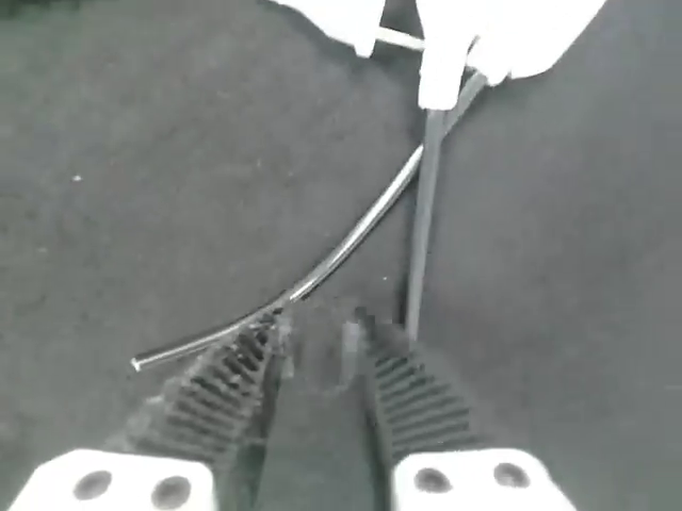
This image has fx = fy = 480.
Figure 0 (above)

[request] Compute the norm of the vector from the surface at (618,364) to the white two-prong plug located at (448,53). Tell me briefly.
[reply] 12.8 cm
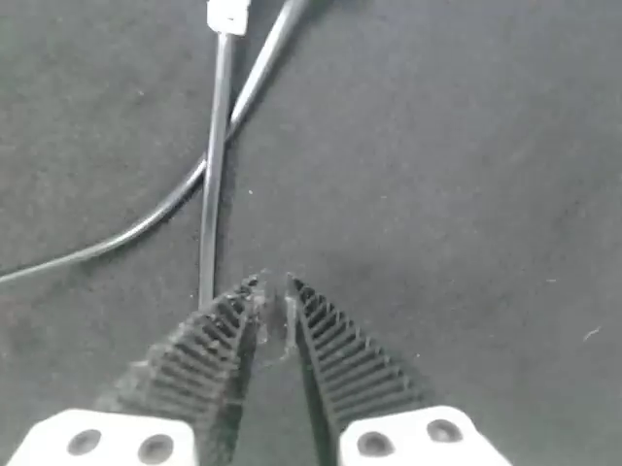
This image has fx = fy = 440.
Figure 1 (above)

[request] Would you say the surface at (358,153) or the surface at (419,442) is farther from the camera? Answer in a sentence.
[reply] The surface at (358,153) lies farther out.
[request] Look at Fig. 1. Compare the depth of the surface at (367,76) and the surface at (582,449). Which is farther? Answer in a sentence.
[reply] The surface at (582,449) is more distant.
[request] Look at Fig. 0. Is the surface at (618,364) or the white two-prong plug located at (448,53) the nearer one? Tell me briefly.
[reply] Going with the white two-prong plug located at (448,53).
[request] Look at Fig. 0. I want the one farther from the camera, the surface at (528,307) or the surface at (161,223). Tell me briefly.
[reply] The surface at (528,307).
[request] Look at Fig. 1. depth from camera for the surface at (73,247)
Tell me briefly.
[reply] 14.5 cm.
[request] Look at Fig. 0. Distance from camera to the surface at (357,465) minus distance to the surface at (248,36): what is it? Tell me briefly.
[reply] Roughly 3.6 cm.
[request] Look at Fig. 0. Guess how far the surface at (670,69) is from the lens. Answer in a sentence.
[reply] That's 15.5 cm.
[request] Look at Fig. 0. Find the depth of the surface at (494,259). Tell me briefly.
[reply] Around 16.1 cm.
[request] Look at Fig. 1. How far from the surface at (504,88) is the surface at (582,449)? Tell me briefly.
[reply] Just about 16.1 cm.
